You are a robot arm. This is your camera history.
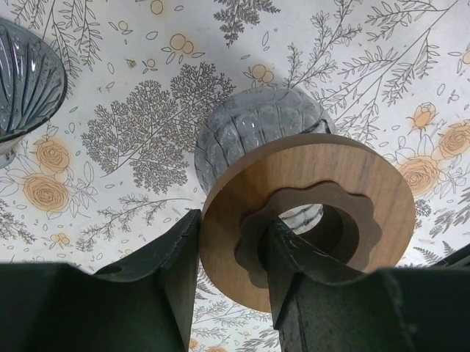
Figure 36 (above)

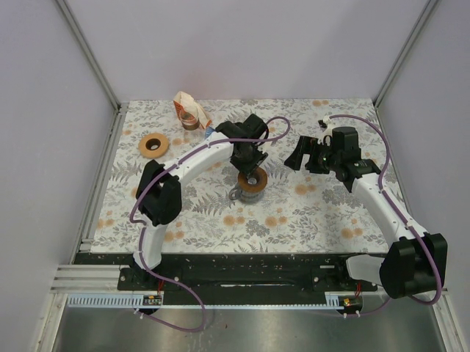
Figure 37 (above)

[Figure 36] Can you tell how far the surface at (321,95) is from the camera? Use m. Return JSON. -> {"value_m": 0.215}
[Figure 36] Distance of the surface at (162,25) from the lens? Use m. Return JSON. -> {"value_m": 0.192}
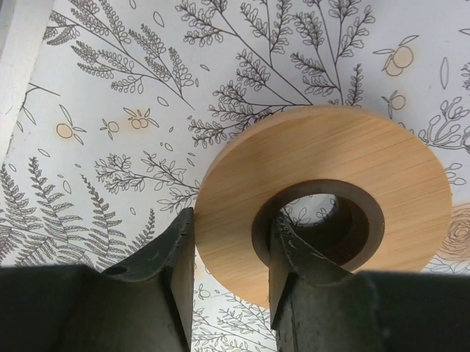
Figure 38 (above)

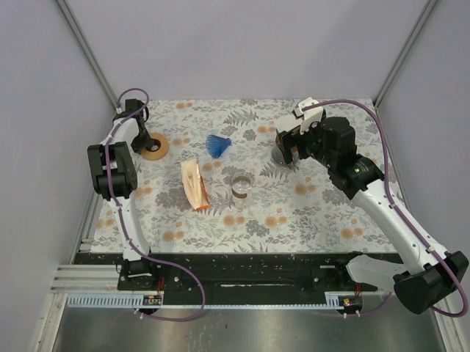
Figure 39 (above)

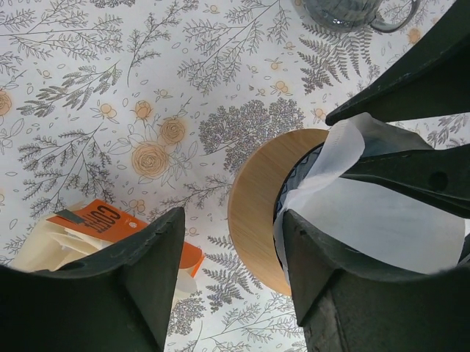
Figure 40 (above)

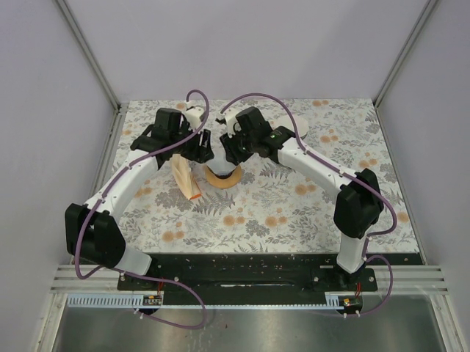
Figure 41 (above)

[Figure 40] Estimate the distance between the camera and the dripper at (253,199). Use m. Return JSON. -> {"value_m": 0.193}
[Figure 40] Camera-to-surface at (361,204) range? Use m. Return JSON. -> {"value_m": 0.159}
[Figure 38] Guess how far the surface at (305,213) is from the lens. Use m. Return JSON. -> {"value_m": 0.163}
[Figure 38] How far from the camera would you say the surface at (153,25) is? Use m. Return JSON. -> {"value_m": 0.132}
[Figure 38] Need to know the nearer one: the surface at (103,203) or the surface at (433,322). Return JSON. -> {"value": "surface at (433,322)"}
